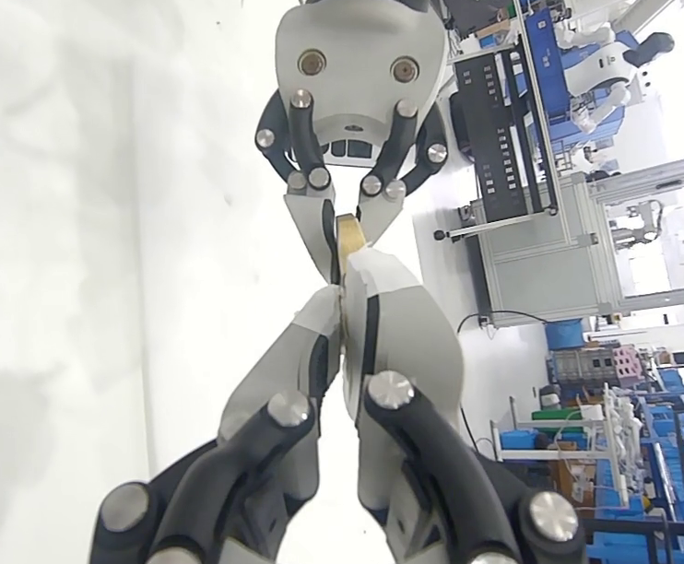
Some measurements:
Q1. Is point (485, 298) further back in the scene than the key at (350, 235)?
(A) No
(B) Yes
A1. (B)

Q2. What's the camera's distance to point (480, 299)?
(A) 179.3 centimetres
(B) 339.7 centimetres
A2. (B)

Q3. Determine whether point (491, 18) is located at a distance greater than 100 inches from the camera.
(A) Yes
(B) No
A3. (A)

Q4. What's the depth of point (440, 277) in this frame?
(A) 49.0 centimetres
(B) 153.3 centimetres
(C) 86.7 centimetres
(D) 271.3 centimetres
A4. (D)

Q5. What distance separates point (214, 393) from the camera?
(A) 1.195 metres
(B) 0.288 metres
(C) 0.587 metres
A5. (B)

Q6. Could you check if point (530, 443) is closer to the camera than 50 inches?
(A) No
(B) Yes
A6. (A)

